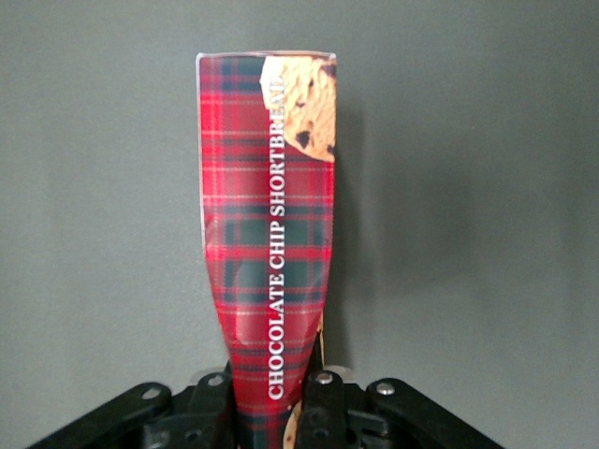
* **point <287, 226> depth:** 4.2 in
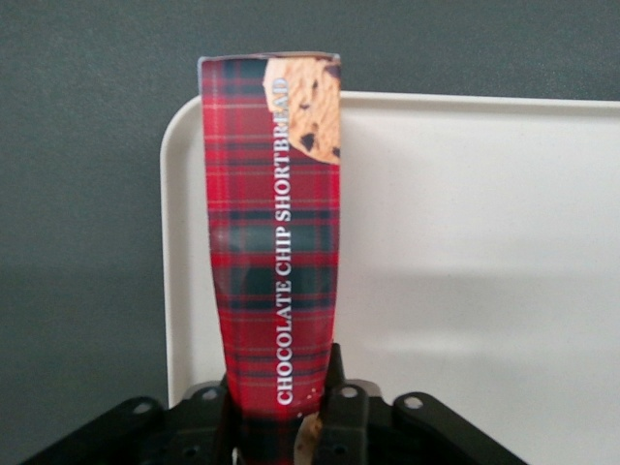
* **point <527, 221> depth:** 8.0 in
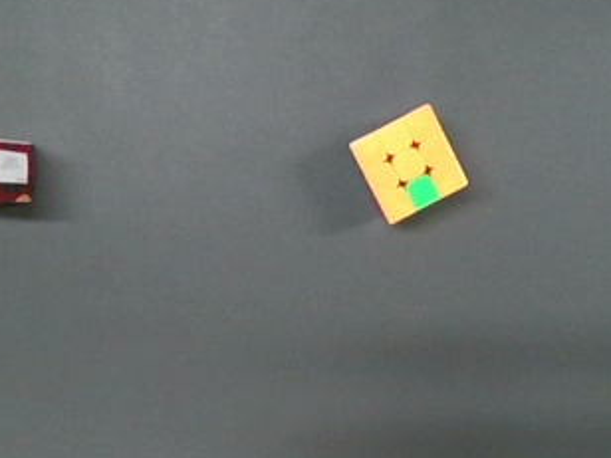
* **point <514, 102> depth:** 20.9 in
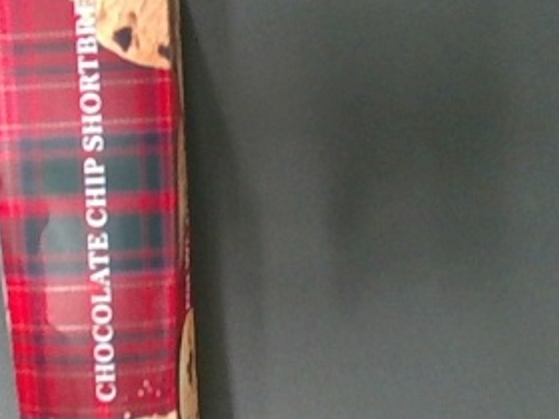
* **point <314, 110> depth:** 9.8 in
